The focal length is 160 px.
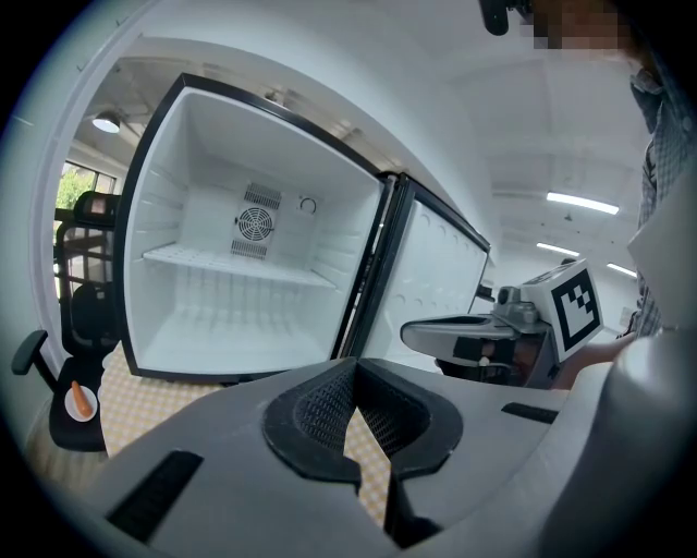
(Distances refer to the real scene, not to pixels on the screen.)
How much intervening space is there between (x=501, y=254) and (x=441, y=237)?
6.411 m

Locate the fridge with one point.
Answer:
(196, 338)

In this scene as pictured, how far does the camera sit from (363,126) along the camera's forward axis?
1.103m

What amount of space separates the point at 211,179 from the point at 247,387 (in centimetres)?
44.1

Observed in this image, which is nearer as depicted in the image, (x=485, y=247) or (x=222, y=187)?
(x=222, y=187)

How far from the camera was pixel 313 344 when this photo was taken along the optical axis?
15.27 inches

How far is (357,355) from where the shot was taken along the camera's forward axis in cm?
32.2

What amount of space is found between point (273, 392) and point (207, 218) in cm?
42.3

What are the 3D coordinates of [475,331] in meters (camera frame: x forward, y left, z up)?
(0.123, -0.110, -0.048)

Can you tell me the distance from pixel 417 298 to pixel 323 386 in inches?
13.04

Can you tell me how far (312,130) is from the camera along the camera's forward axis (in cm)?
19.9

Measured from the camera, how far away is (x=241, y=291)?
0.390m

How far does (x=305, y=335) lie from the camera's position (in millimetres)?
419

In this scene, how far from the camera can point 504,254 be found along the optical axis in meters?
4.357

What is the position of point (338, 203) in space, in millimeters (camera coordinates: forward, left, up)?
(406, 36, 196)

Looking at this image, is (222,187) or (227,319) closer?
(222,187)

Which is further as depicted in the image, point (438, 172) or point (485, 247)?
point (438, 172)

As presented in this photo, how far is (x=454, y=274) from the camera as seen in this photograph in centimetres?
39.8
